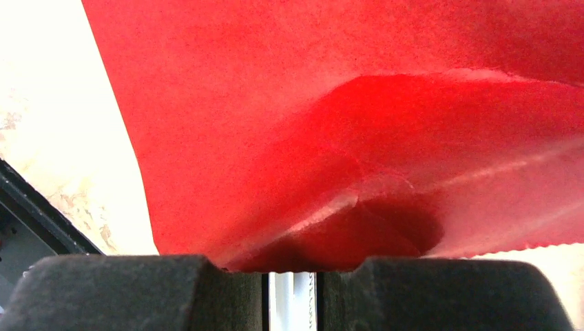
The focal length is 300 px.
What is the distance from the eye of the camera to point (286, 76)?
17.6 centimetres

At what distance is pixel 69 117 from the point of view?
0.227 metres

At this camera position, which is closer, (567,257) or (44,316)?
(44,316)

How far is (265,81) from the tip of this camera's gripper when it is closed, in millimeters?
75

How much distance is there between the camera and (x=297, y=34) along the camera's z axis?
0.172 meters

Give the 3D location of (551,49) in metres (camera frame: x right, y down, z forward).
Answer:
(0.122, -0.058, 0.141)

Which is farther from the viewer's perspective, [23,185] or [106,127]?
[23,185]

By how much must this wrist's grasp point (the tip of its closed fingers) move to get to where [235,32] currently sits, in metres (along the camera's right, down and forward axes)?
(-0.035, -0.096, 0.023)

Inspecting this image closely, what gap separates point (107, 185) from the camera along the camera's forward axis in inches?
9.23

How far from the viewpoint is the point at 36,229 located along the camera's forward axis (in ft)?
0.838

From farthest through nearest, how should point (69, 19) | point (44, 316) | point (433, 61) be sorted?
point (69, 19), point (433, 61), point (44, 316)

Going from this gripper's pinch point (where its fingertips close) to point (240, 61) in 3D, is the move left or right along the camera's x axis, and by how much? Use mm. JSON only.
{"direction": "left", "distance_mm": 32}

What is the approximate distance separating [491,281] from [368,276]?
0.013 meters

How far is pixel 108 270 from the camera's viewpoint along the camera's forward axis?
0.033m

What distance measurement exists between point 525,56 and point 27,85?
33.4 cm

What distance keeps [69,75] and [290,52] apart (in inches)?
6.70

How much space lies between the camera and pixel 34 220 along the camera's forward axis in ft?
0.849

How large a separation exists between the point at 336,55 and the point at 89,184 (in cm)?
21.7

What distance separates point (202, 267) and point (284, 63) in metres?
0.159

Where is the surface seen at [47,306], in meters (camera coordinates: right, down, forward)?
(-0.026, 0.014, 0.031)

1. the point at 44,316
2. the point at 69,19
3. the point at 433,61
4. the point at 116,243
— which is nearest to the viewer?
the point at 44,316

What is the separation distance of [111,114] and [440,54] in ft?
0.729

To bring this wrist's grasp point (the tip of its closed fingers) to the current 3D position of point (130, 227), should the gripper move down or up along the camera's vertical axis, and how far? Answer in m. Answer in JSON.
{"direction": "down", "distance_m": 0.031}

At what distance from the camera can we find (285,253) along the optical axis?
0.086m

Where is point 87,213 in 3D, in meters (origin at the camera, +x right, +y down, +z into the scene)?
(-0.176, 0.037, 0.247)

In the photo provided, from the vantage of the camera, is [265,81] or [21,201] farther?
[21,201]

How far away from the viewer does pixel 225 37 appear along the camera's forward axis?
17.3cm
